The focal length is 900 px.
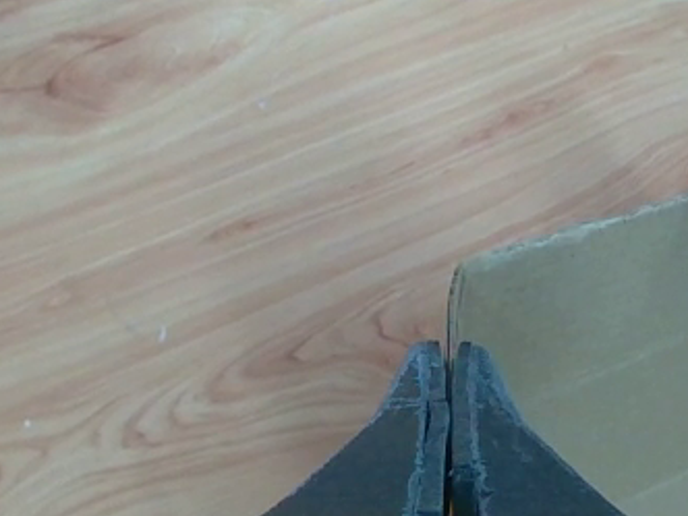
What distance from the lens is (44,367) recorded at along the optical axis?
39.6cm

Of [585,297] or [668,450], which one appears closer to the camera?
[585,297]

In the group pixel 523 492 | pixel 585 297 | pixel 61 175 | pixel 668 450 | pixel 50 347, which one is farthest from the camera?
pixel 61 175

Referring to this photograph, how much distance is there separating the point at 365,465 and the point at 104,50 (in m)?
0.407

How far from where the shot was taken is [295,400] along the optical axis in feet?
1.284

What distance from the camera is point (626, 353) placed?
0.592ft

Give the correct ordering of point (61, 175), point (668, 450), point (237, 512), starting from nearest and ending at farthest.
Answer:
point (668, 450), point (237, 512), point (61, 175)

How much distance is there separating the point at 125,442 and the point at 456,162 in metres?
0.199

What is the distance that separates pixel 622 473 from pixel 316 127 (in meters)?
0.272

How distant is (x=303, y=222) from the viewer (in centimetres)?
42.6

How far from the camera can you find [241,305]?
1.341ft

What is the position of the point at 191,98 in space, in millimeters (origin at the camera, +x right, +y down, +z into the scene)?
(-73, -78, 452)

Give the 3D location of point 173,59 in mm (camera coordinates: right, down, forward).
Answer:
(-84, -100, 462)

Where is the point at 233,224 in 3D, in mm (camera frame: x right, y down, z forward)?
(-50, -15, 425)

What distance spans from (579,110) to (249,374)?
21.5 cm

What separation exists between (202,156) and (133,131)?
35 mm

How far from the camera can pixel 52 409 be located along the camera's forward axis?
1.275 ft

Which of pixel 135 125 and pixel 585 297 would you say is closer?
pixel 585 297

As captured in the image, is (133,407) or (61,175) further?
(61,175)

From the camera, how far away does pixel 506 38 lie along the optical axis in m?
0.474

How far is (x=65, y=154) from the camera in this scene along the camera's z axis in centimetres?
43.8

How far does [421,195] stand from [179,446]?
159 millimetres

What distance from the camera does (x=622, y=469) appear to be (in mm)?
216
